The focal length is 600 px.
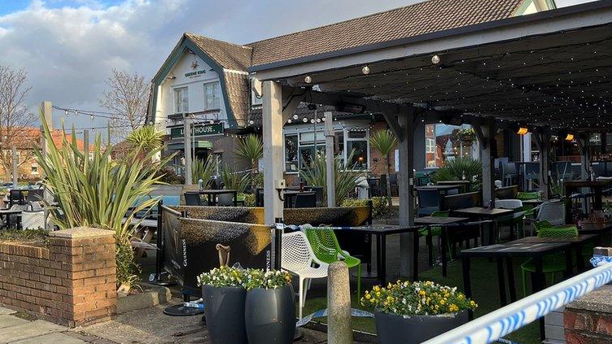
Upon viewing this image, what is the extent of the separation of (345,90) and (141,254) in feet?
13.7

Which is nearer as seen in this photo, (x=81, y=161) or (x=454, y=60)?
(x=454, y=60)

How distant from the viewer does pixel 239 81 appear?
26.8 meters

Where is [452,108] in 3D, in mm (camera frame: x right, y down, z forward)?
(2397, -1041, 9802)

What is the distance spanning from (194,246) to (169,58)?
23473 mm

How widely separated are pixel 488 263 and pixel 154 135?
11.8 metres

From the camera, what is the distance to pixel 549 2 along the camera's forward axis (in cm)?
2196

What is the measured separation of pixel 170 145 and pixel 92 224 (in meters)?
22.5

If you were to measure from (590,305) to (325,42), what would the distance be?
23060mm

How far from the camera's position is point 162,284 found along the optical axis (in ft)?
26.5

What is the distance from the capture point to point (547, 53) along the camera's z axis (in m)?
5.77

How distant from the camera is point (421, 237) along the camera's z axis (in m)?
12.6

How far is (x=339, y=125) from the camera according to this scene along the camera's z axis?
2401 cm

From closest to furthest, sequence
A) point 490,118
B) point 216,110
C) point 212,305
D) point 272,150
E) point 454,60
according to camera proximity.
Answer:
point 212,305 < point 454,60 < point 272,150 < point 490,118 < point 216,110

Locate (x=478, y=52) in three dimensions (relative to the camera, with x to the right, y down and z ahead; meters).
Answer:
(1.64, -1.14, 5.67)

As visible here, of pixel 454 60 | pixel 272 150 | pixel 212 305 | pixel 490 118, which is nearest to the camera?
pixel 212 305

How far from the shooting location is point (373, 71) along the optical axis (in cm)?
654

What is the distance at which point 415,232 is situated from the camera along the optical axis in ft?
24.4

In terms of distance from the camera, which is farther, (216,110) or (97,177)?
(216,110)

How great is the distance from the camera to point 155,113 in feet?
96.4

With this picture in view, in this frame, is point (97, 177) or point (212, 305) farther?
point (97, 177)

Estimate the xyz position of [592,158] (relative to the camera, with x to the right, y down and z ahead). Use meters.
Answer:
(12.16, -0.55, 25.03)

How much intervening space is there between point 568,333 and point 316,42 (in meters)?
23.5
